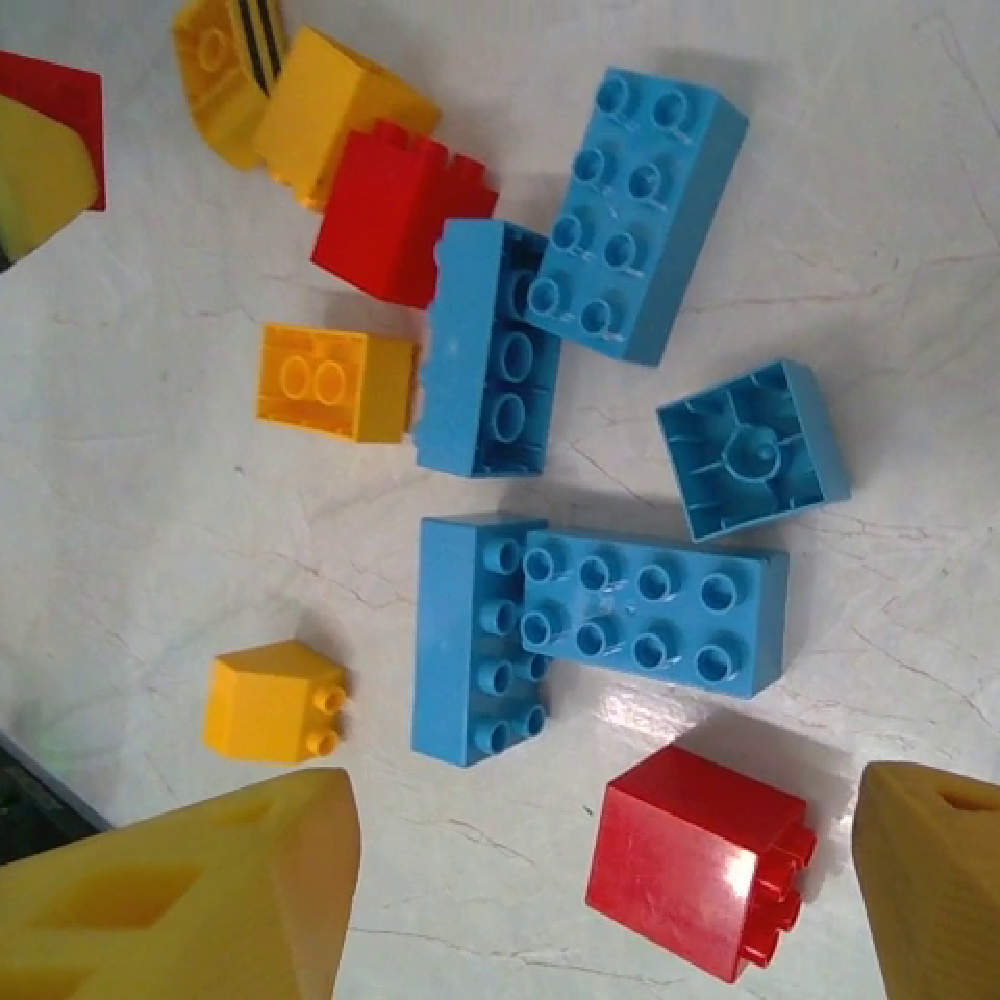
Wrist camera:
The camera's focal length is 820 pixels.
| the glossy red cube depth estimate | 176 mm |
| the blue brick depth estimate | 201 mm |
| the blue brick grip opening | 31 mm |
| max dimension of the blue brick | 65 mm |
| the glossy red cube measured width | 51 mm |
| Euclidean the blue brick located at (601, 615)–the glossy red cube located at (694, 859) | 59 mm |
